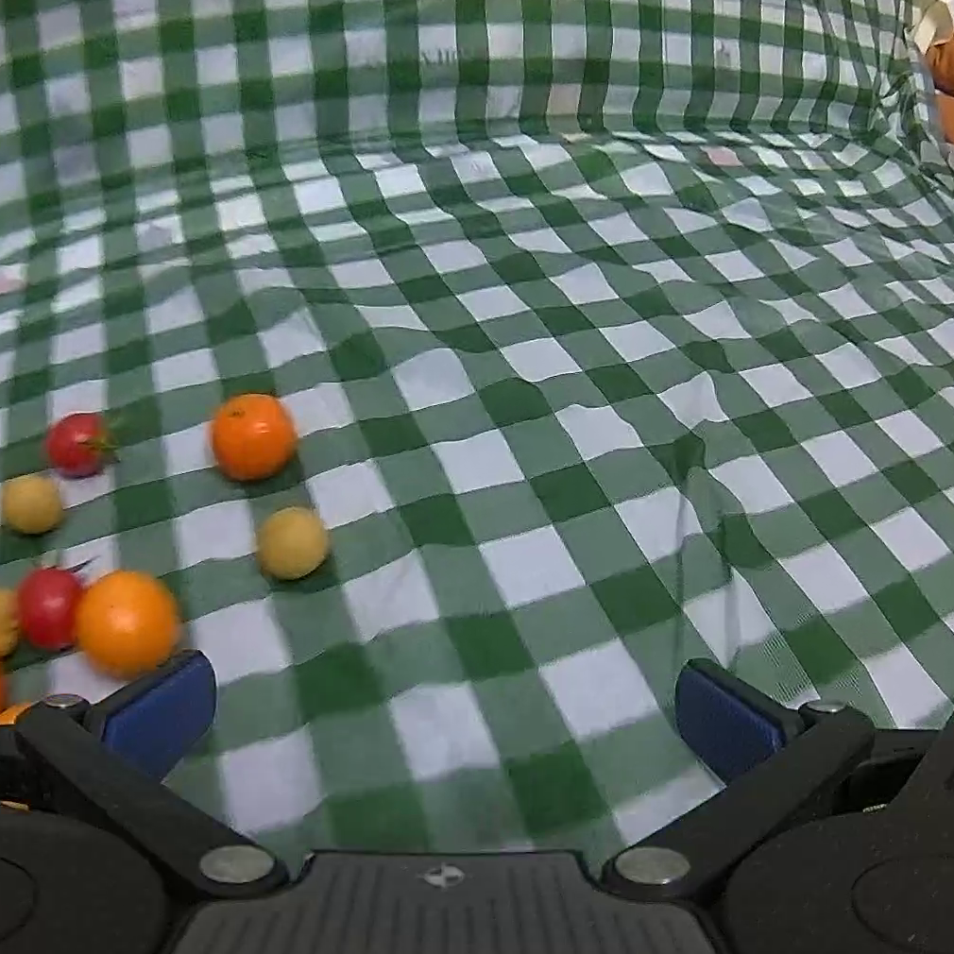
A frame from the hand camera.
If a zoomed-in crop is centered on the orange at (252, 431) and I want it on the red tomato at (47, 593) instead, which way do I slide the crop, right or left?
left
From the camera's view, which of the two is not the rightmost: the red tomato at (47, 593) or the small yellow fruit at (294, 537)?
the red tomato
